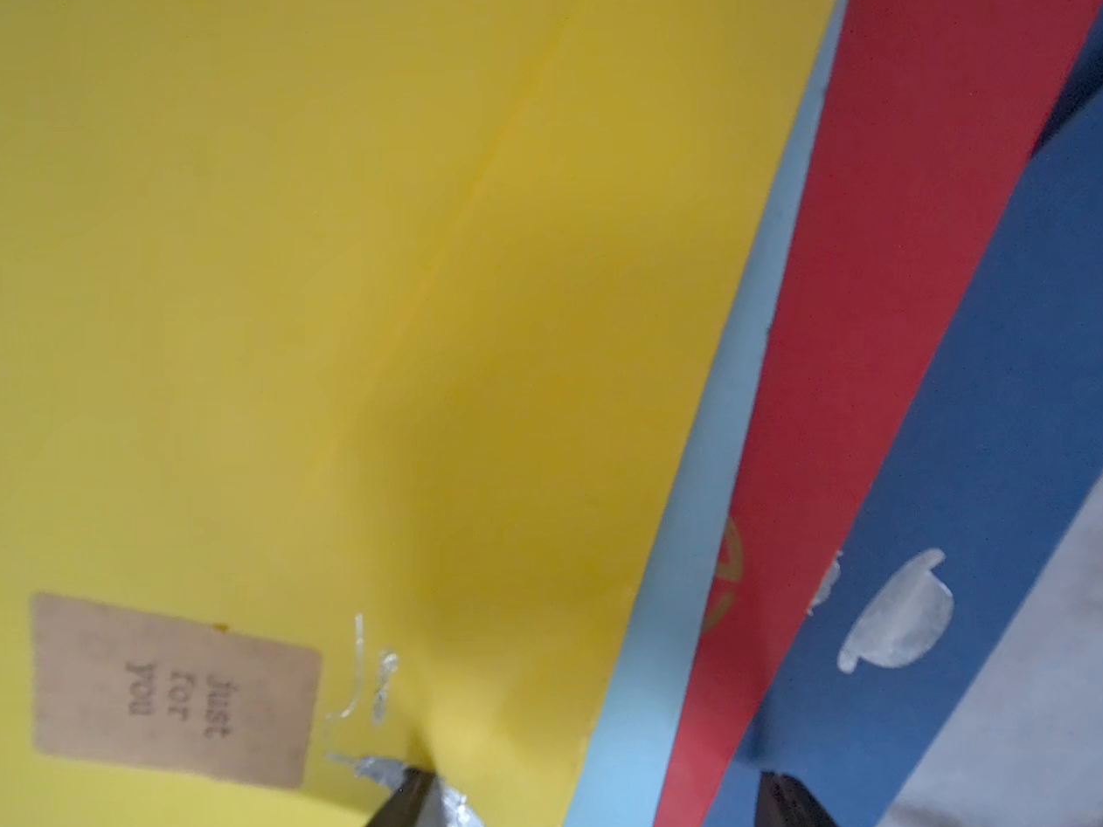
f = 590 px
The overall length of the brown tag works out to 4.2 cm.
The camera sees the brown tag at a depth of 9.0 cm.
